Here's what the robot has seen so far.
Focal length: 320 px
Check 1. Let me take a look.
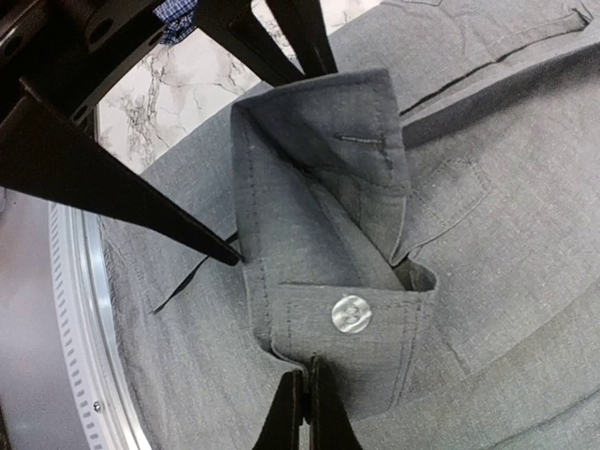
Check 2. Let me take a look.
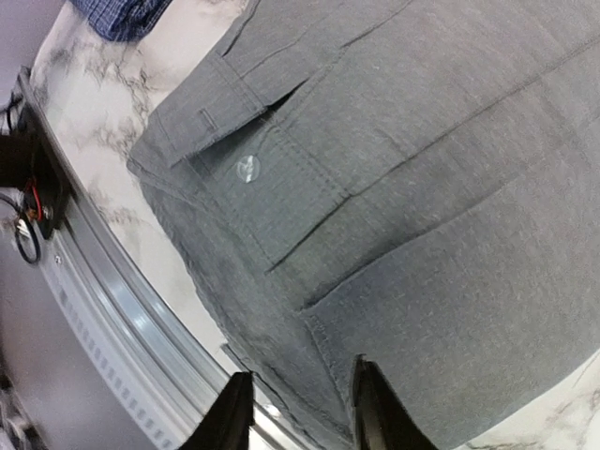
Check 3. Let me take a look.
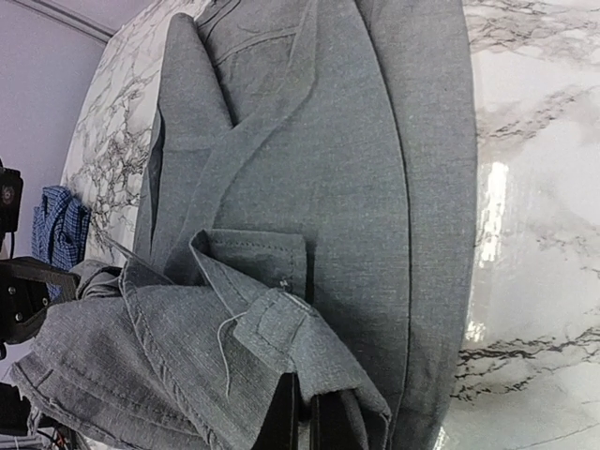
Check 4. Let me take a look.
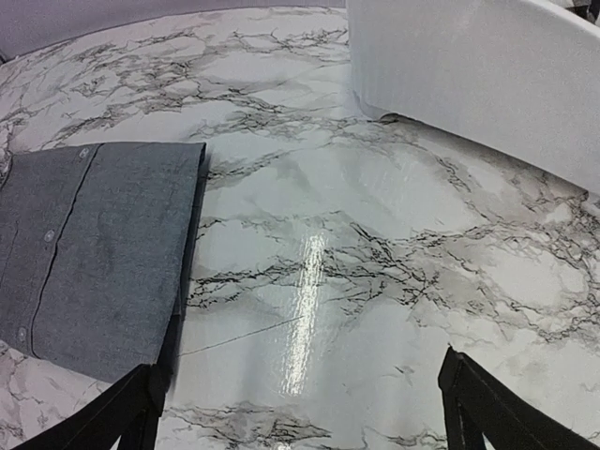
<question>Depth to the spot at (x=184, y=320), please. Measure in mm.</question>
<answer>226 millimeters</answer>
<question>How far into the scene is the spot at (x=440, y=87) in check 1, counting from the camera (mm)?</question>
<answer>154 millimeters</answer>
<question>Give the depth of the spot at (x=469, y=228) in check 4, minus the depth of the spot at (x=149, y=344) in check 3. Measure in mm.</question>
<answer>96 millimeters</answer>
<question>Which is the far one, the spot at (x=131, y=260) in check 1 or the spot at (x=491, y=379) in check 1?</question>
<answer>The spot at (x=131, y=260) in check 1</answer>
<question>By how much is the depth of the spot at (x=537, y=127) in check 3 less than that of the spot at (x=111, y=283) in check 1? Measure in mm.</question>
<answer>112 millimeters</answer>
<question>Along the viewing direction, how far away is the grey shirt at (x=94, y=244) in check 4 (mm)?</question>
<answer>227 millimeters</answer>
